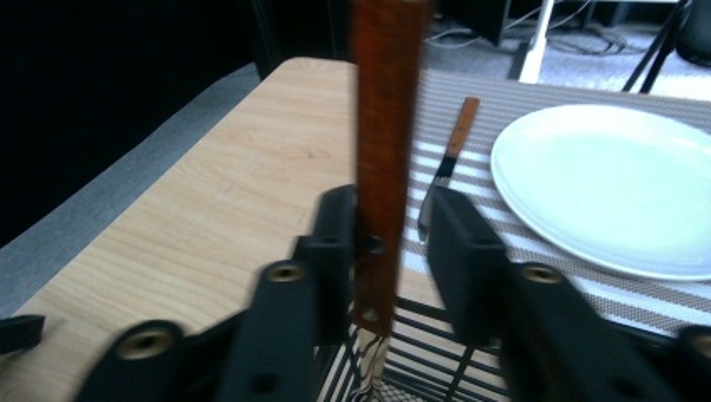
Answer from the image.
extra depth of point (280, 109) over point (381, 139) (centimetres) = 37.8
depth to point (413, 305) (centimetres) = 10.1
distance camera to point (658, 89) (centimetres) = 135.6
